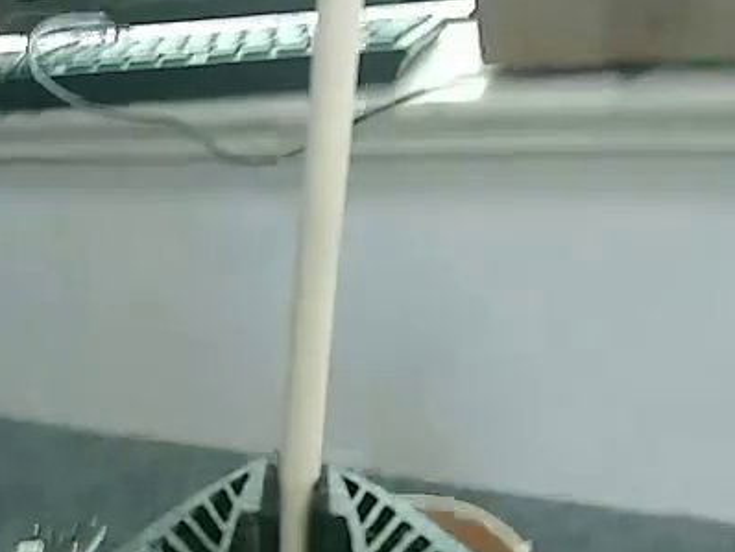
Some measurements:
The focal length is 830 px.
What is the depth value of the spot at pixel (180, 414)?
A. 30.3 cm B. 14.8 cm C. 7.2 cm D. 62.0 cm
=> D. 62.0 cm
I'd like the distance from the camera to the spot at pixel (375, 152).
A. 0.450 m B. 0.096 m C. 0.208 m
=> A. 0.450 m
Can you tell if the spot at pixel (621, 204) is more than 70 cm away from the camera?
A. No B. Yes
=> A. No
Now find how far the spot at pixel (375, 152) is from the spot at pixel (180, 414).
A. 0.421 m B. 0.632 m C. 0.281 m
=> C. 0.281 m
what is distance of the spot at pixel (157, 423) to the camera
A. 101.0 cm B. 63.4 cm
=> B. 63.4 cm
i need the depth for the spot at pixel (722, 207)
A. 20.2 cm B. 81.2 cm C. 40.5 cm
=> C. 40.5 cm
